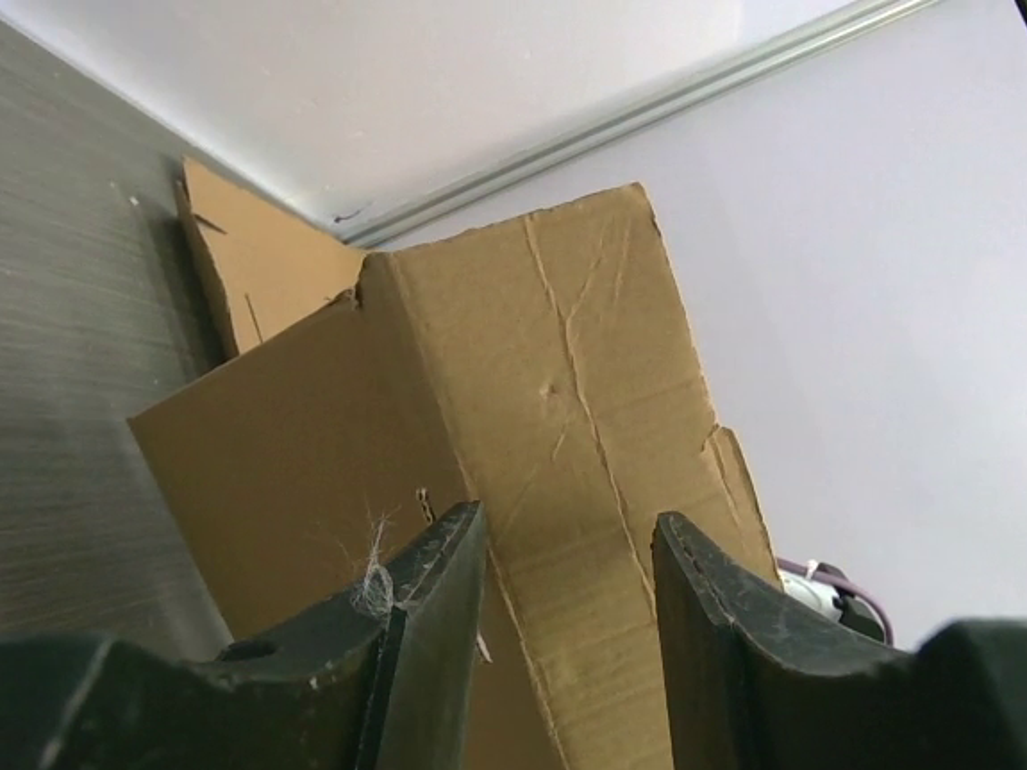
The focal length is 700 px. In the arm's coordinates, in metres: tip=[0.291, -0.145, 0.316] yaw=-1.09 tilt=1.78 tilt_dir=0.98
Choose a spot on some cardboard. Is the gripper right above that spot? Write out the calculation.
Cardboard: pixel (506, 365)
Where the gripper would land: (504, 533)
Offset right in the picture: about -0.032 m
Offset up in the picture: about 0.013 m
Picture right, in the arm's axes = (cos(yaw), sin(yaw)) = (cos(-1.09), sin(-1.09)) = (0.462, -0.887)
Picture up, in the arm's axes = (-sin(yaw), cos(yaw)) = (0.887, 0.462)
Move = offset right * picture right + offset up * picture up = -0.032 * (0.462, -0.887) + 0.013 * (0.887, 0.462) = (-0.003, 0.034) m
Goal = tip + move = (0.291, -0.145) + (-0.003, 0.034) = (0.288, -0.111) m
Length of the move = sqrt((-0.003)^2 + 0.034^2) = 0.034 m
Lined up (within 0.02 m)? 0.034 >= 0.02, so no
